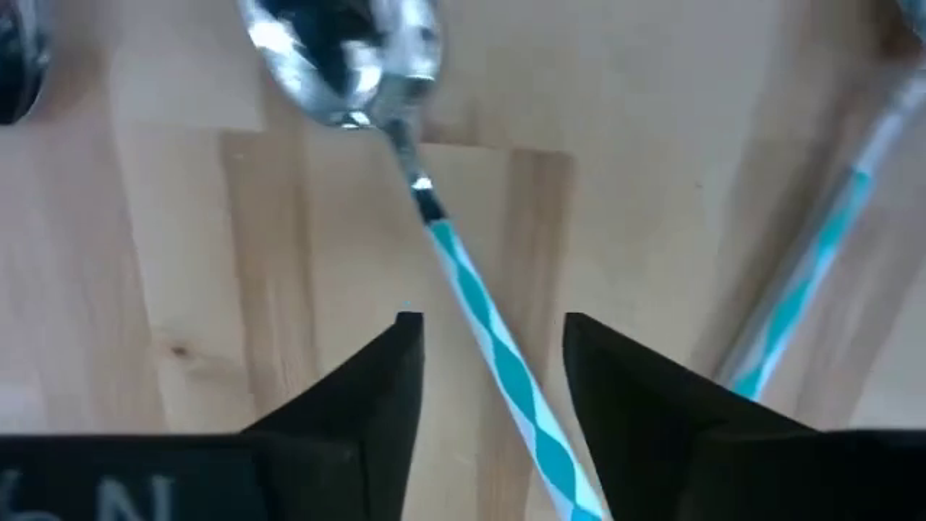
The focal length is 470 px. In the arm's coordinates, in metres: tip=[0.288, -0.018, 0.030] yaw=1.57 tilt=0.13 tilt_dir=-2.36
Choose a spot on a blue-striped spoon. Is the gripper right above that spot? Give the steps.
Blue-striped spoon: pixel (470, 295)
Going straight down, the gripper lands at: (506, 287)
Error right in the image ≈ -0.010 m
Error up in the image ≈ 0.000 m
Image right, in the arm's axes = (cos(yaw), sin(yaw)) = (cos(1.57), sin(1.57)) = (0.001, 1.000)
Image up, in the arm's axes = (-sin(yaw), cos(yaw)) = (-1.000, 0.001)
Move = error right * image right + error up * image up = -0.010 * (0.001, 1.000) + 0.000 * (-1.000, 0.001) = (0.000, -0.010) m
New position = tip + move = (0.288, -0.018) + (0.000, -0.010) = (0.288, -0.028) m
Length of the move = sqrt(0.000^2 + (-0.010)^2) = 0.010 m
Lined up (within 0.02 m)? 0.010 < 0.02, so yes
